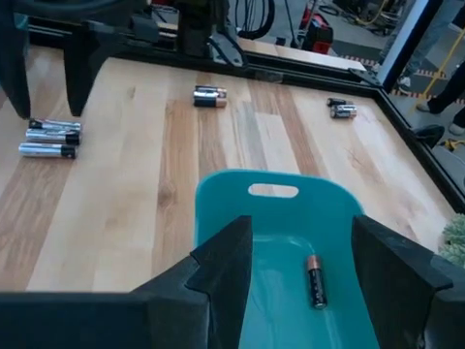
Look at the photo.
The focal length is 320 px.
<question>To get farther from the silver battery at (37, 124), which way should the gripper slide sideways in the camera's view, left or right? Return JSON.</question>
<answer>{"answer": "right"}</answer>
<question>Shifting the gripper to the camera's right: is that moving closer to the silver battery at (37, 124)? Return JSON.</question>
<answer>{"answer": "no"}</answer>
